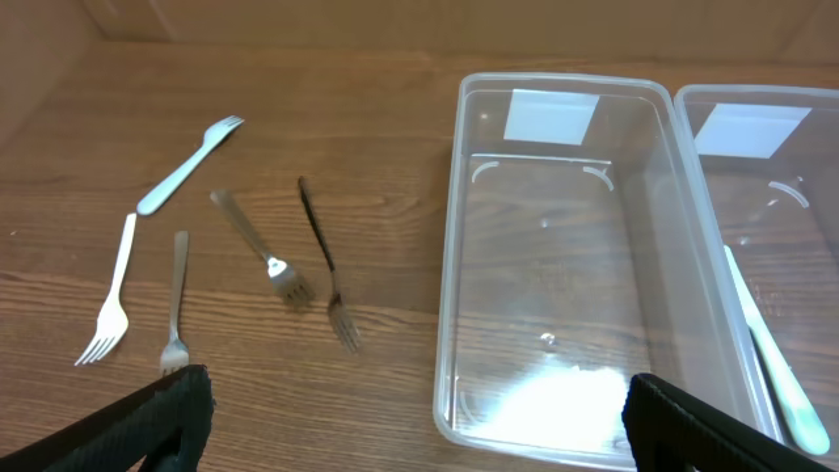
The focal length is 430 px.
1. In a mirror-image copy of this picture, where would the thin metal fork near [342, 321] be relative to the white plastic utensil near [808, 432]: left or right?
right
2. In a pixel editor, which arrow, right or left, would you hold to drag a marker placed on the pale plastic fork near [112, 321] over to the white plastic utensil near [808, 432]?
right
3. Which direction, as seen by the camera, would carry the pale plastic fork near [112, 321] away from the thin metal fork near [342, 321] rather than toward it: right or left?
left
